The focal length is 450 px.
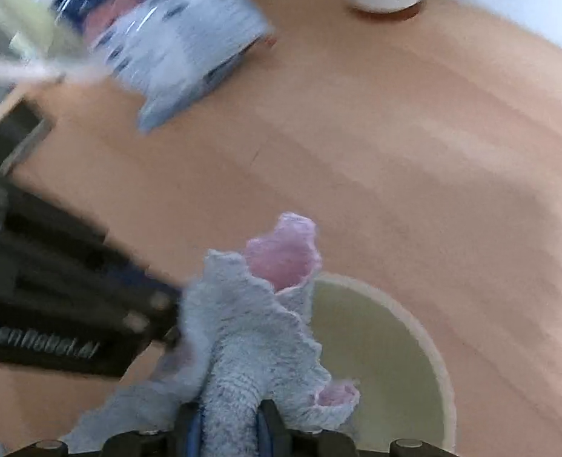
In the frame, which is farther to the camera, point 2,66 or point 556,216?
point 2,66

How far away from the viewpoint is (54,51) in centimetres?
37.6

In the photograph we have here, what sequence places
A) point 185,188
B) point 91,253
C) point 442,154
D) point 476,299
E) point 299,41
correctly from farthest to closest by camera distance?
point 299,41
point 185,188
point 442,154
point 476,299
point 91,253

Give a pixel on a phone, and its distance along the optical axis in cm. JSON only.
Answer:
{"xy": [23, 127], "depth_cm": 37.7}

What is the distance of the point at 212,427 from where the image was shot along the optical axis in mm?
115

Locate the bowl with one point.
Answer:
[381, 368]

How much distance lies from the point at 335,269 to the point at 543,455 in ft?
0.513

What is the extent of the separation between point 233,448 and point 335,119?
0.238 m

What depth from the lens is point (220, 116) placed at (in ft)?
1.073

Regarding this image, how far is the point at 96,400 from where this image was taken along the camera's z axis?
9.68 inches

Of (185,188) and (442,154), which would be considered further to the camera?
(185,188)

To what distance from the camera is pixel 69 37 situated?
1.189 feet

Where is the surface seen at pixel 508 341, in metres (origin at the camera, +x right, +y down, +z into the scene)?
(0.123, 0.055, 0.210)

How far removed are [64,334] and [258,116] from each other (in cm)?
24.1

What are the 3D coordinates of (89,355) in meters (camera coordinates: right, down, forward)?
(-0.056, 0.036, 0.117)

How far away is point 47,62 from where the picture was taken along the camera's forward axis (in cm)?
39.0

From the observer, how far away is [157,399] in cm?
12.2

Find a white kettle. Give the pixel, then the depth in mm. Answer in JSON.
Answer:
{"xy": [2, 68], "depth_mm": 369}

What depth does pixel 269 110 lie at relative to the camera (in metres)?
0.318

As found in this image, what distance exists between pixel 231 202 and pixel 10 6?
27.6 centimetres
